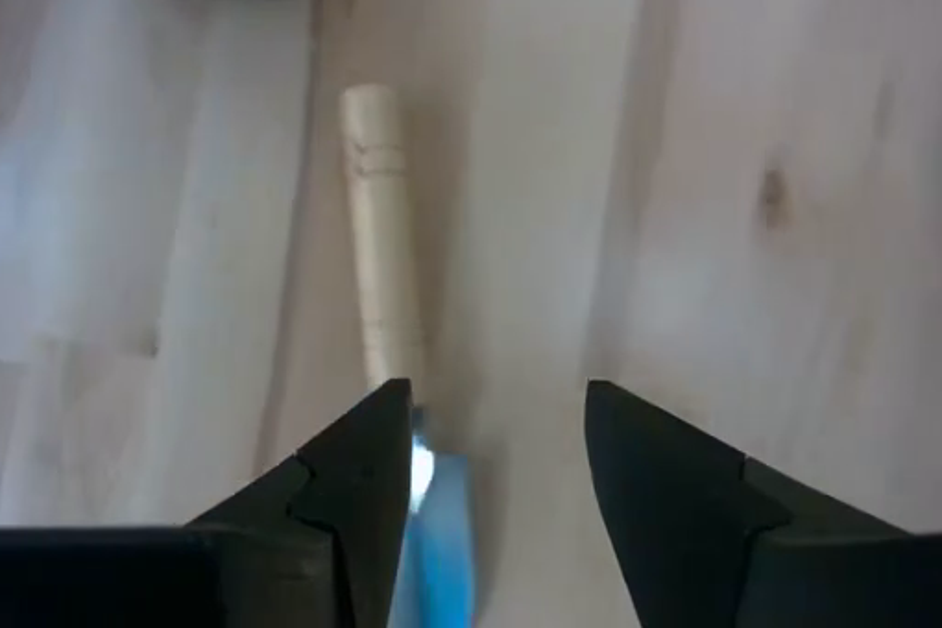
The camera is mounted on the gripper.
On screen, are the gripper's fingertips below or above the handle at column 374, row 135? The gripper's fingertips appear below the handle at column 374, row 135 in the image.
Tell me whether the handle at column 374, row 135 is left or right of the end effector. From what I can see, left.
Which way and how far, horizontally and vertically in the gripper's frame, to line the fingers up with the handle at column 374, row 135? It's 1.2 inches left and 1.6 inches up in the gripper's frame.
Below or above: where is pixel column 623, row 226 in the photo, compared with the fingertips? In the photo, pixel column 623, row 226 is above the fingertips.
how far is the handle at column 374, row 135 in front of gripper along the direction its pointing About 3.2 inches.
